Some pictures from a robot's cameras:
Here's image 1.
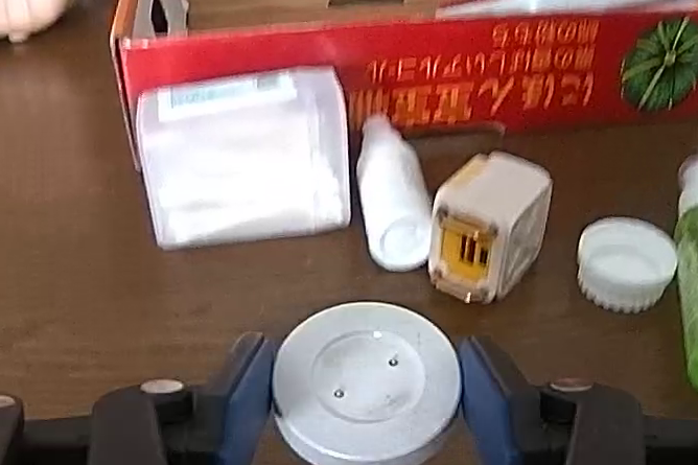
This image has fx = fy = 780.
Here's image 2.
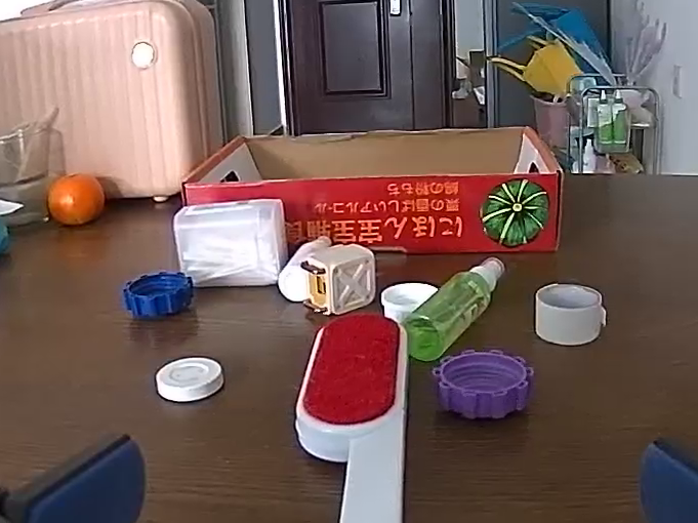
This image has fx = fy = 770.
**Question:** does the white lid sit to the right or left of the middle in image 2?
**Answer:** Left

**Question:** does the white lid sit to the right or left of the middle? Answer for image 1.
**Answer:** Right

